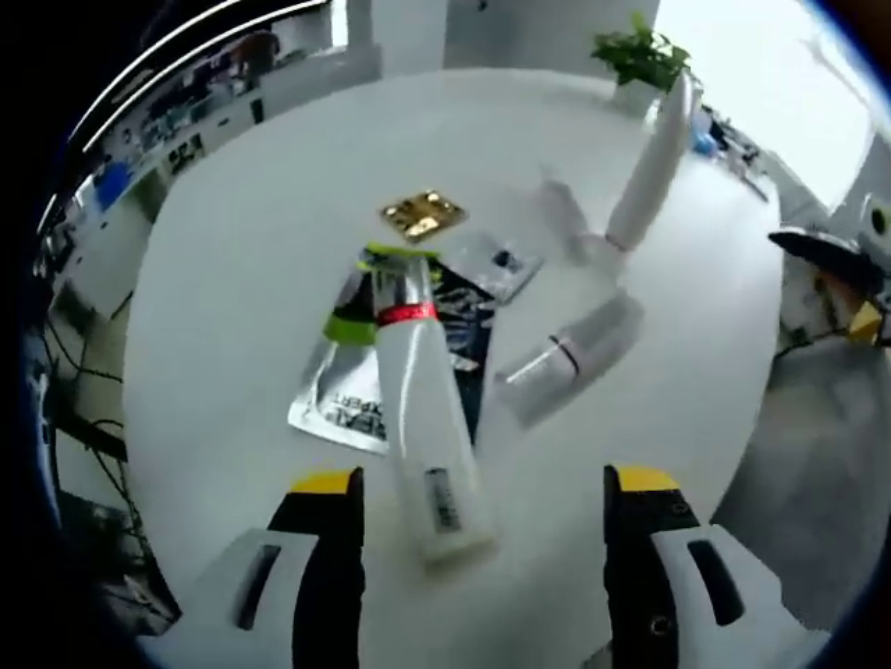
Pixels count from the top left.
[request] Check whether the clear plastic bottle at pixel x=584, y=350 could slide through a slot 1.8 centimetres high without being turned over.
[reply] Nope
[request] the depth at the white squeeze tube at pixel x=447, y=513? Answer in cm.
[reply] 11.2 centimetres
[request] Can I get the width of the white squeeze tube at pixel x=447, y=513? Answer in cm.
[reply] 3.8 centimetres
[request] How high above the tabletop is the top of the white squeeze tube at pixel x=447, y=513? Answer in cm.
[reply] 4.2 centimetres
